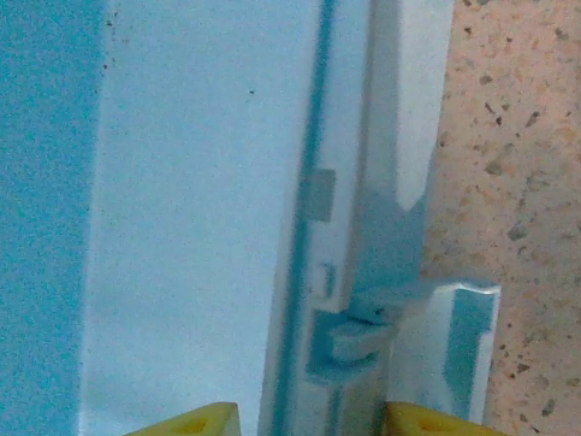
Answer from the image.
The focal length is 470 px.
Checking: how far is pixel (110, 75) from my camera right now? That's 185 mm.
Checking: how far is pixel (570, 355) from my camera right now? That's 107 mm.
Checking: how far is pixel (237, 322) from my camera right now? That's 157 mm.
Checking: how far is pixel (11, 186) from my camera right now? That's 168 mm.
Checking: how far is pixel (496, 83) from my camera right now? That's 120 mm.
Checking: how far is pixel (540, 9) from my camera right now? That's 115 mm.
